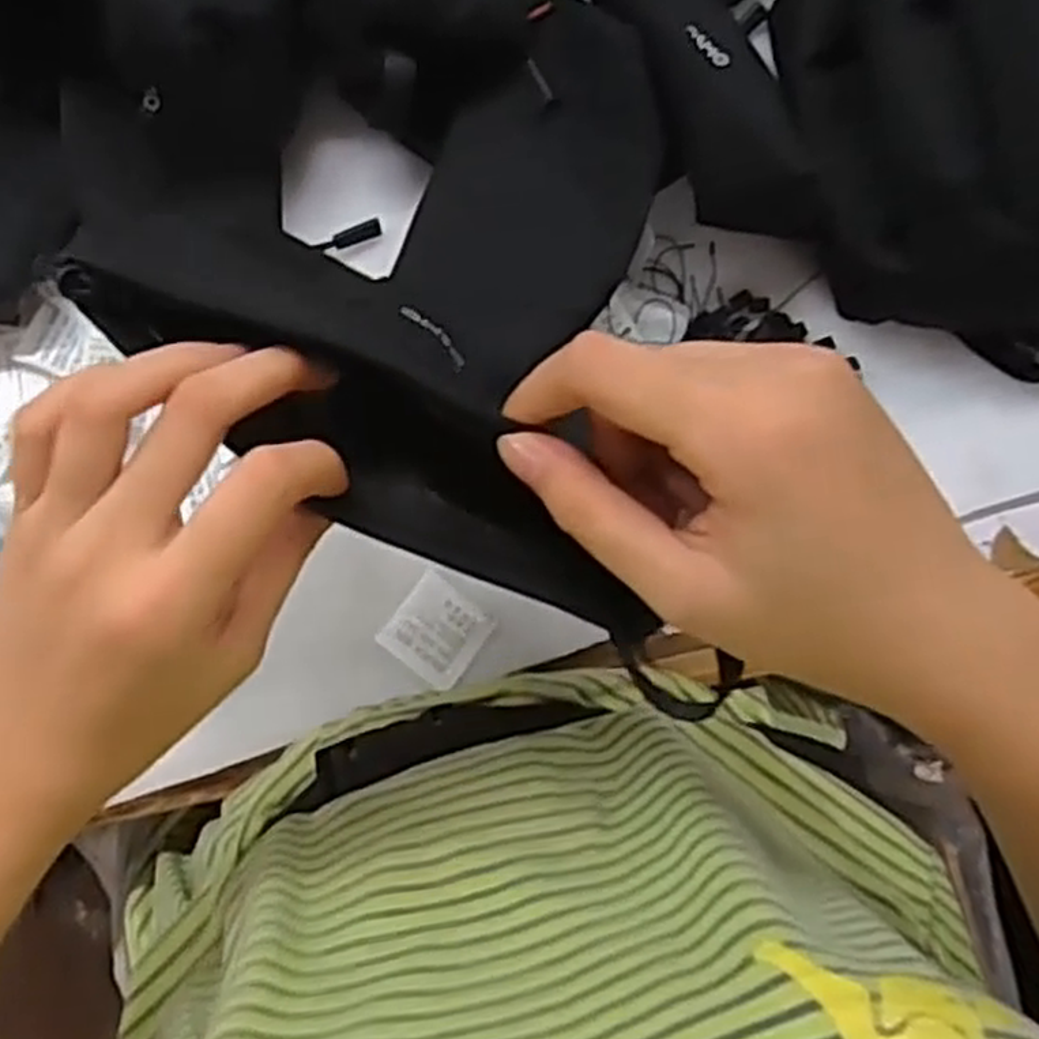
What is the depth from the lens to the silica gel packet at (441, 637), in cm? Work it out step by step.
Edges: (466, 596), (408, 669)
Actual span across the view ≈ 4.1 cm
Span in the image = √((466 - 408)² + (669 - 596)²) = 93 px
Focal length ≈ 1000 px
Depth = focal length · actual span / span in the image = 1000 · 4.1 / 93 = 44.1 cm
